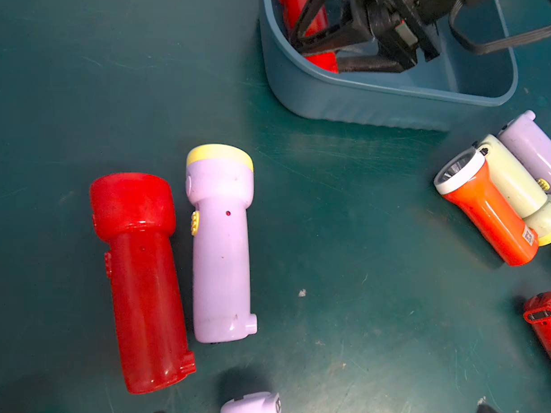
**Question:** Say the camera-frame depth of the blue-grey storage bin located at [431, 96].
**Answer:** 9.4 inches

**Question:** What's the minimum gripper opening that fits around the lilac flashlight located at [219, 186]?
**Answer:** 1.3 inches

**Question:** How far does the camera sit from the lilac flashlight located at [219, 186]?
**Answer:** 7.4 inches

